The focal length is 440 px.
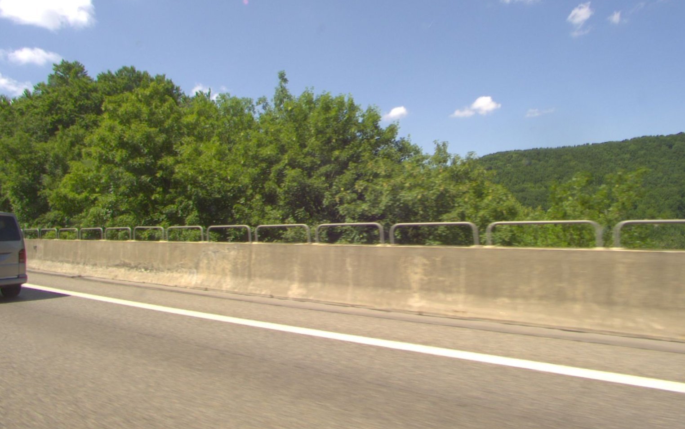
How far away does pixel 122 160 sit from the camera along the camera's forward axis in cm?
2170

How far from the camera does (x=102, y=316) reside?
307 inches

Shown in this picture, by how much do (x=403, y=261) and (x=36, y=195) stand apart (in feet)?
126

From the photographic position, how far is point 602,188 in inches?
759

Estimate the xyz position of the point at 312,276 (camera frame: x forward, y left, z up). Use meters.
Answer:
(9.37, 0.64, -1.26)

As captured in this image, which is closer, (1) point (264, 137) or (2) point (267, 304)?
(2) point (267, 304)

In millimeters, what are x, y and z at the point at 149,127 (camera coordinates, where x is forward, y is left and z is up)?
(21007, 8947, 3888)

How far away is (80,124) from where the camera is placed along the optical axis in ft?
165

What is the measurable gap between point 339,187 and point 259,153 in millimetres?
4390

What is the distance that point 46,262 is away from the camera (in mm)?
17767

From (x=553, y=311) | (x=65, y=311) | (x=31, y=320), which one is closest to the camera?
(x=553, y=311)

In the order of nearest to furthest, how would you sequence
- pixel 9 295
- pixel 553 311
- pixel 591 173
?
pixel 553 311 < pixel 9 295 < pixel 591 173

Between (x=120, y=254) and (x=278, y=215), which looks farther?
(x=278, y=215)

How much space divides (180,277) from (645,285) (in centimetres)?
1060

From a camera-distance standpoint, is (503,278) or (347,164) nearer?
(503,278)

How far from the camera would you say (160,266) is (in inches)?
504

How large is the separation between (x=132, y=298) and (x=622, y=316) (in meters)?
9.44

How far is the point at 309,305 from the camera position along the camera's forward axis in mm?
8817

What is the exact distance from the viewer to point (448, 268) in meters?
7.60

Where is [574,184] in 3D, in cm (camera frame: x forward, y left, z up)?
(1998, -1072, 132)

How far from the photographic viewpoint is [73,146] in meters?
43.1

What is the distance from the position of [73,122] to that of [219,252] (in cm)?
4882

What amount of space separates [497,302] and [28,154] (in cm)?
4081
